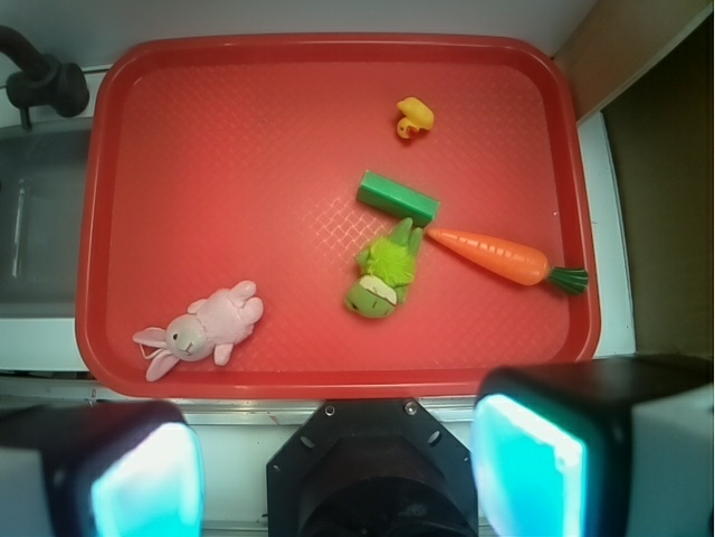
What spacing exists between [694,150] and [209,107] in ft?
1.279

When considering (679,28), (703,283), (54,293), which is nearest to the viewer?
(679,28)

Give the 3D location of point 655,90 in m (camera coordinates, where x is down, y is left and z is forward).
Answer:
(-0.150, -0.257, 0.270)

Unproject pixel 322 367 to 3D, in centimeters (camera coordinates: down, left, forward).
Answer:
(7.4, 1.4, 29.4)

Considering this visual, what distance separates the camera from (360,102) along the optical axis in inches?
12.70

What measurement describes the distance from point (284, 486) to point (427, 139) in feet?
0.989

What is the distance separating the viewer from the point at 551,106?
0.323m

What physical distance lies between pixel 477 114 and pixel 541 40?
3.71 inches

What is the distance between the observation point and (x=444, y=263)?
12.08 inches

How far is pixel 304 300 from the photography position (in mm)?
300

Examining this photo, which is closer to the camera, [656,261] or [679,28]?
[679,28]

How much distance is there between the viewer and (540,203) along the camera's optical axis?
318mm

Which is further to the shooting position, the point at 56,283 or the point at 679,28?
the point at 56,283

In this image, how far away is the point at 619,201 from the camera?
1.056 feet

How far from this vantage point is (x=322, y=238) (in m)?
0.307

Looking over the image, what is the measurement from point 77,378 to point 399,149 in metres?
0.338

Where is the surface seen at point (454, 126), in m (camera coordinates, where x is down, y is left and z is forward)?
(-0.130, -0.102, 0.323)

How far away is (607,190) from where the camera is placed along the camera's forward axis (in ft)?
1.061

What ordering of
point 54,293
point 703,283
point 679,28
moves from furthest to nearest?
point 54,293 → point 703,283 → point 679,28

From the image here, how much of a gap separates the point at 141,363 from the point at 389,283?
0.208m

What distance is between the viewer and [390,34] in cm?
31.7

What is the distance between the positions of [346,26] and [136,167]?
220mm
